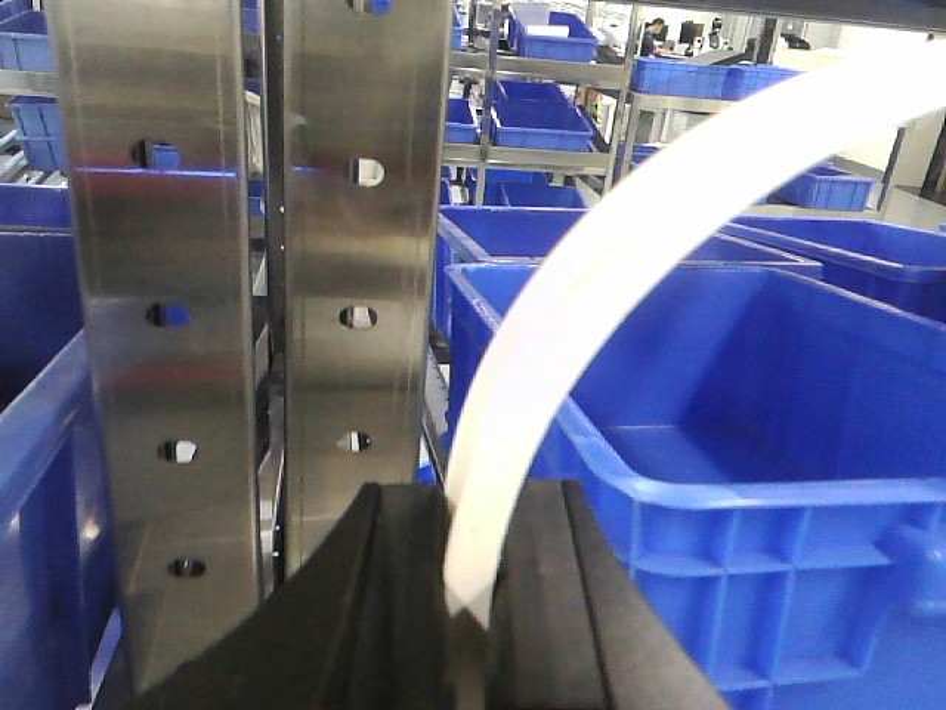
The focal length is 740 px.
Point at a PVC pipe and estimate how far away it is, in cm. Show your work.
Location: (621, 252)
Opposite edges: (451, 514), (857, 57)
Span in pixels = sqrt((857 - 451)**2 + (514 - 57)**2) = 611 px
Real span ~ 7.6 cm
Depth = focal length * real span / span in pixels = 740 * 7.6 / 611 = 9.2 cm
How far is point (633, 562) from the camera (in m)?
0.26
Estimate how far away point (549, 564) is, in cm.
8.7
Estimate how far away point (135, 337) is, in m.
0.22
